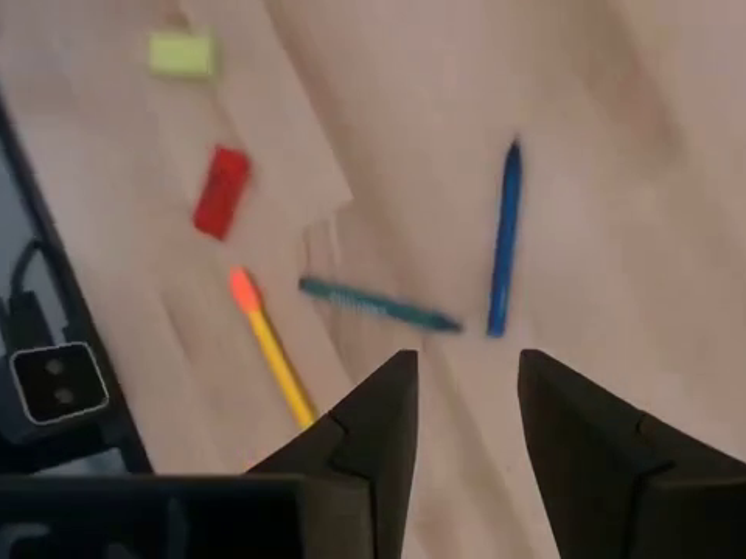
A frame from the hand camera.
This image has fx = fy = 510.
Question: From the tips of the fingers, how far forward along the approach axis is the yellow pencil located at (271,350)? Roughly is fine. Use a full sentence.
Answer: Projected onto the approach axis, the distance from the fingertips to the yellow pencil located at (271,350) comes to 6 in.

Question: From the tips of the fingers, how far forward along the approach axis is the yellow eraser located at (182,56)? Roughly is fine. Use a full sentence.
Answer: Projected onto the approach axis, the distance from the fingertips to the yellow eraser located at (182,56) comes to 8 in.

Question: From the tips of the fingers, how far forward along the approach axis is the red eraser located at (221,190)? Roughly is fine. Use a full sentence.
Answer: Projected onto the approach axis, the distance from the fingertips to the red eraser located at (221,190) comes to 7 in.

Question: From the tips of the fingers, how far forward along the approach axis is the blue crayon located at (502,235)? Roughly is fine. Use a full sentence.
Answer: Projected onto the approach axis, the distance from the fingertips to the blue crayon located at (502,235) comes to 5 in.

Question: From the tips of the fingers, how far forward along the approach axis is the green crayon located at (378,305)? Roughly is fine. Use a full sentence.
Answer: Projected onto the approach axis, the distance from the fingertips to the green crayon located at (378,305) comes to 5 in.

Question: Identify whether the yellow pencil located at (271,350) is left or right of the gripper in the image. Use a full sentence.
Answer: With respect to the fingers, the yellow pencil located at (271,350) is located on the left.

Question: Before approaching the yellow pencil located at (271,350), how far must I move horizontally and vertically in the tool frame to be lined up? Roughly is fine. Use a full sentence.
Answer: Aligning the claw with the yellow pencil located at (271,350) in the tool frame takes 4 in to the left and 3 in down.

